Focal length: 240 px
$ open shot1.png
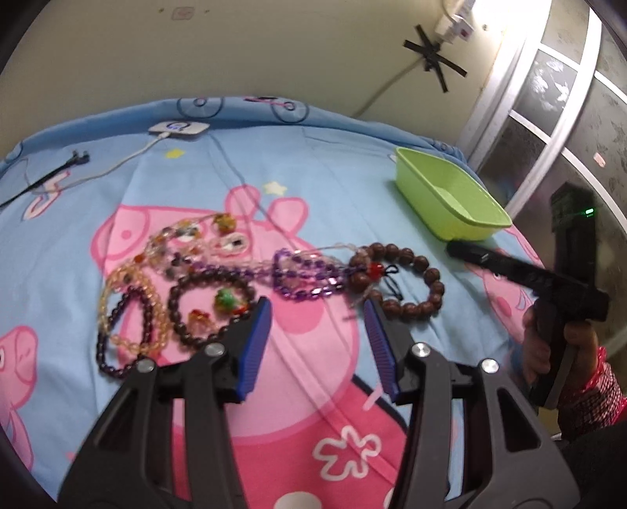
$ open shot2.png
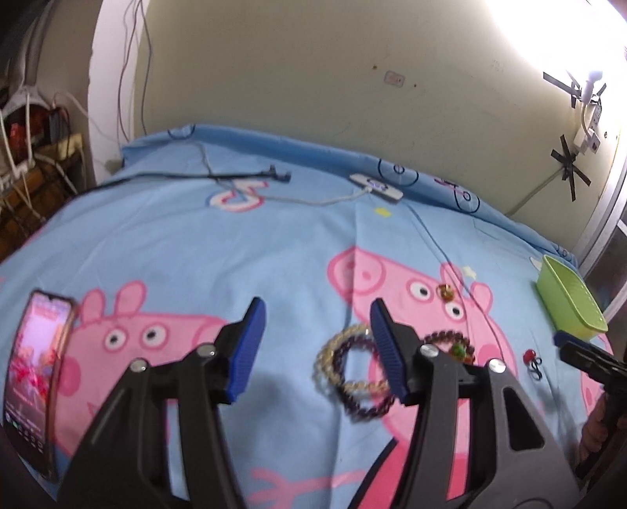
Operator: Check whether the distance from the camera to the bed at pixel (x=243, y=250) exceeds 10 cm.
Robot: yes
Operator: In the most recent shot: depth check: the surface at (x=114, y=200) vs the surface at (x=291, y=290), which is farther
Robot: the surface at (x=114, y=200)
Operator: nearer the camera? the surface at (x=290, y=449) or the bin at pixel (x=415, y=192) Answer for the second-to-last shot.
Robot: the surface at (x=290, y=449)
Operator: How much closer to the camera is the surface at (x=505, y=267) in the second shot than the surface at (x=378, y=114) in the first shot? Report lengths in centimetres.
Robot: 15.0 cm
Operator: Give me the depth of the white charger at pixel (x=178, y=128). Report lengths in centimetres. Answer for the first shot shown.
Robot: 29.4 cm
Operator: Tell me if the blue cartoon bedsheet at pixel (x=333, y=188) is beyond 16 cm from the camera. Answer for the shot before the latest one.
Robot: yes
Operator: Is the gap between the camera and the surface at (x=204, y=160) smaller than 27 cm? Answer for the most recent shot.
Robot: no
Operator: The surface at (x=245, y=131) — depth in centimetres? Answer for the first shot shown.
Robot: 34.4 cm
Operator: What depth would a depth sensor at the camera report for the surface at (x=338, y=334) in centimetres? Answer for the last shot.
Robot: 17.4 cm
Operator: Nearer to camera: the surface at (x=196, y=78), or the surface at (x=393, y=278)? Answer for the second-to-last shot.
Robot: the surface at (x=393, y=278)
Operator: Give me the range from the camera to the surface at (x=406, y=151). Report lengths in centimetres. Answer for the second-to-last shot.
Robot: 33.6 cm
